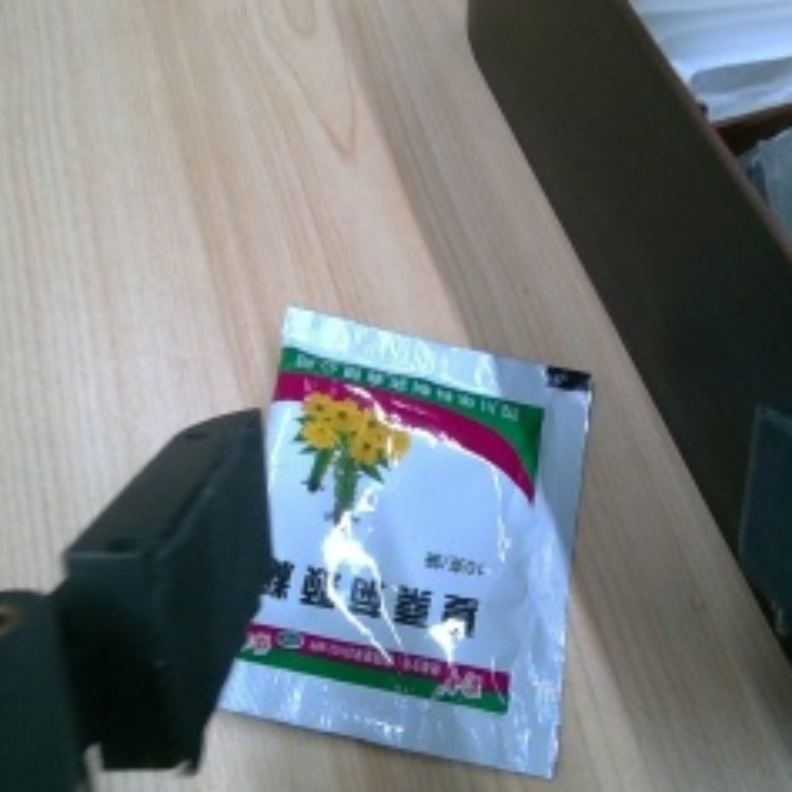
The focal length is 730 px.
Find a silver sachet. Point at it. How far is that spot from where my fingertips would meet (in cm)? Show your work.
Where the fingertips would meet: at (504, 443), depth ≈ 11.2 cm
Silver sachet: at (409, 536), depth ≈ 14.7 cm
Ahead = object depth - fingertip depth = 14.7 - 11.2 = 3.5 cm
Right of the fingertips ≈ -1.6 cm
Down from the fingertips ≈ 2.1 cm
Straight-line distance = sqrt(ahead^2 + right^2 + down^2) = sqrt(3.5^2 + (-1.6)^2 + 2.1^2) = 4.4 cm
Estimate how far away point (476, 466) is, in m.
0.155
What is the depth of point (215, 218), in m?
0.182
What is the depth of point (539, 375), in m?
0.166
